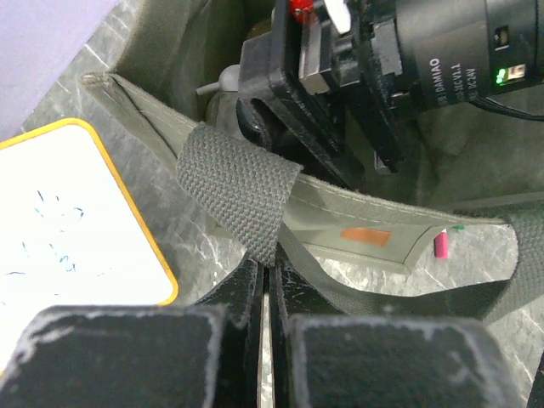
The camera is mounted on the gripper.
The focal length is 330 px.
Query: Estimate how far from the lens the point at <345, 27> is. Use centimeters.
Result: around 9.6 cm
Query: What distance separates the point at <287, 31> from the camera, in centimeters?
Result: around 9.7 cm
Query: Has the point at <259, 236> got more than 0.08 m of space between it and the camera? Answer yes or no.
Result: yes
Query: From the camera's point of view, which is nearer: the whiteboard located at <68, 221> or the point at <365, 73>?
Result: the point at <365, 73>
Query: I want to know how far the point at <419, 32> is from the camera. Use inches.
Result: around 4.2 in
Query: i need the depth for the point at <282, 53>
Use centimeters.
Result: around 9.3 cm
